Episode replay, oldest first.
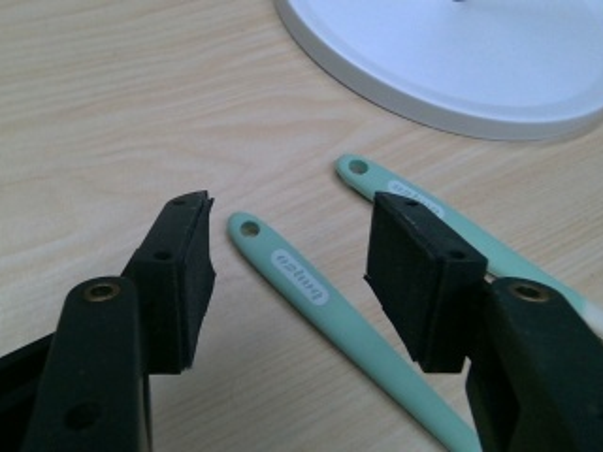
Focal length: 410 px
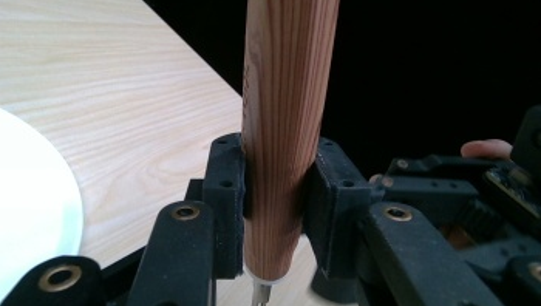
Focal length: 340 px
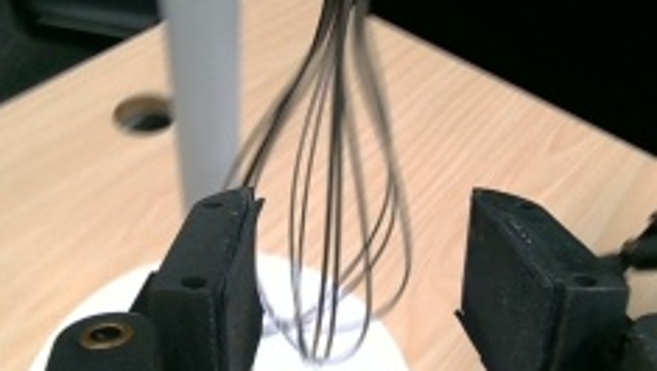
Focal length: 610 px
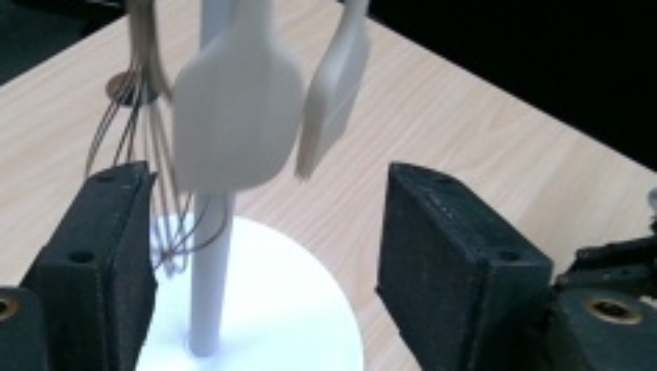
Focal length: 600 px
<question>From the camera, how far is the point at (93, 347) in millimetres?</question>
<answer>76 millimetres</answer>
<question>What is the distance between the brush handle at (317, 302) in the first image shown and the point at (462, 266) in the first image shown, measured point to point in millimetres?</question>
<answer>66 millimetres</answer>
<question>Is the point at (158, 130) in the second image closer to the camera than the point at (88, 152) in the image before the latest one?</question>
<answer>Yes</answer>
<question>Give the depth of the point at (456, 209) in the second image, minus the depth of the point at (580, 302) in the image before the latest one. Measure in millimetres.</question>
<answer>90 millimetres</answer>
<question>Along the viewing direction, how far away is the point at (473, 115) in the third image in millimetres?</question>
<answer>525 millimetres</answer>
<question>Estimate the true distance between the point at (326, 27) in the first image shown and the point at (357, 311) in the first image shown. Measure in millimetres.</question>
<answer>145 millimetres</answer>
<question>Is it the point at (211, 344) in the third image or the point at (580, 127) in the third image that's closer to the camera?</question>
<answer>The point at (211, 344) in the third image</answer>
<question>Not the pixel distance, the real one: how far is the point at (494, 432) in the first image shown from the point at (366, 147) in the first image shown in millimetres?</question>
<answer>134 millimetres</answer>
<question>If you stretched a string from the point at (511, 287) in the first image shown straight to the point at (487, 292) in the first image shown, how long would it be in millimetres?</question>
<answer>4 millimetres</answer>
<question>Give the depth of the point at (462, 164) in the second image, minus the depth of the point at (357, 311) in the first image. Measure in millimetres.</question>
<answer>39 millimetres</answer>
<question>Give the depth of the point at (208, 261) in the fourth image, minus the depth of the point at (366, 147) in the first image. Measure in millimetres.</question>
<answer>112 millimetres</answer>
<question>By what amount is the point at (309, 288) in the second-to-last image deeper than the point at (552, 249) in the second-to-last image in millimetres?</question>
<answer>280 millimetres</answer>
